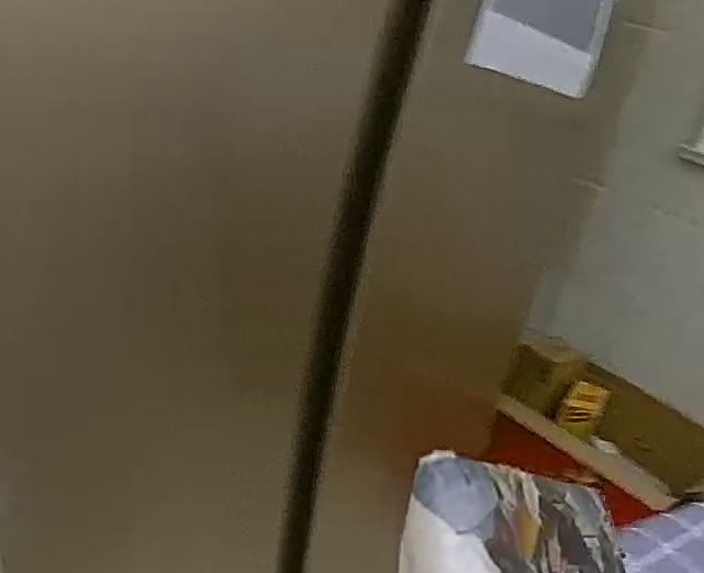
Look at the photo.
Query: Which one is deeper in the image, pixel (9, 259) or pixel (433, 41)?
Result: Pixel (433, 41).
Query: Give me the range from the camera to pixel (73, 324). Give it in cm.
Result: Approximately 60.4 centimetres.
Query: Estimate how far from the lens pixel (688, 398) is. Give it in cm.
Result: Approximately 128.2 centimetres.
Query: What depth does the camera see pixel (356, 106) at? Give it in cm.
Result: Approximately 72.5 centimetres.
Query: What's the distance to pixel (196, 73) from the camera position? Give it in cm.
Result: Approximately 59.3 centimetres.
